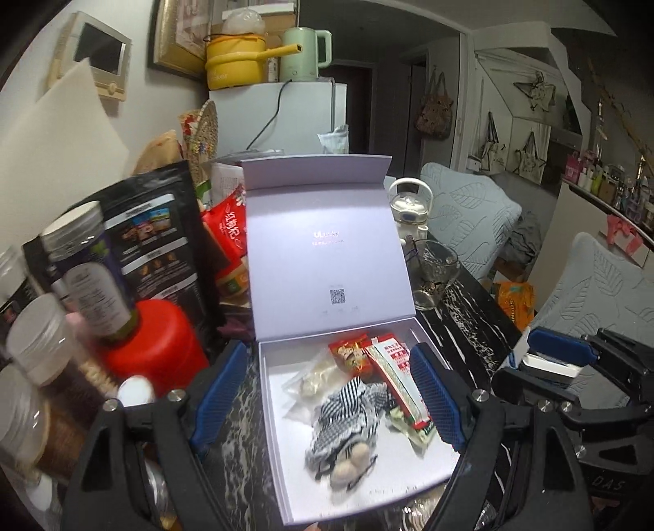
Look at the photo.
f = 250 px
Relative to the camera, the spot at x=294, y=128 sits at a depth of 0.80 m.
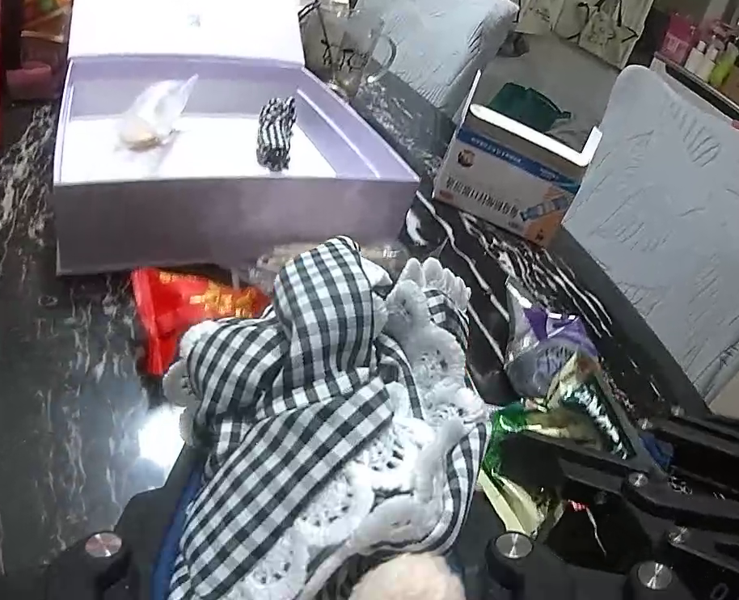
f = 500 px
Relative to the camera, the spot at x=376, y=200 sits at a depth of 0.31 m.
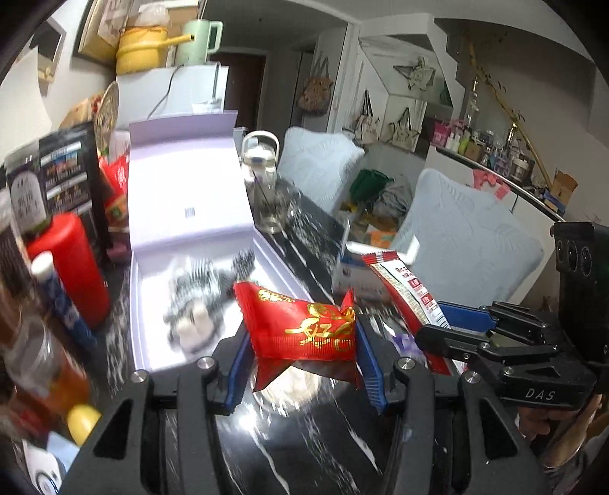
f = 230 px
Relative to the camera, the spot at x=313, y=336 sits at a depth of 0.09 m.
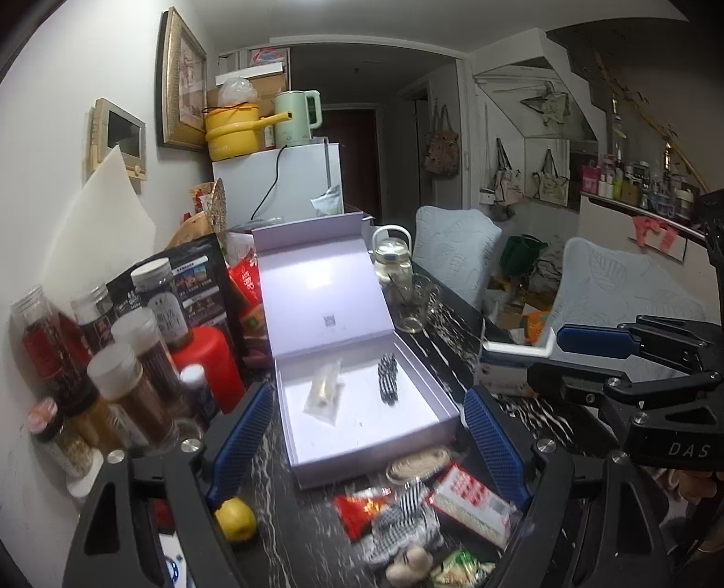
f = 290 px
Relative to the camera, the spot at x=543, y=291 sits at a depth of 1.83 m.
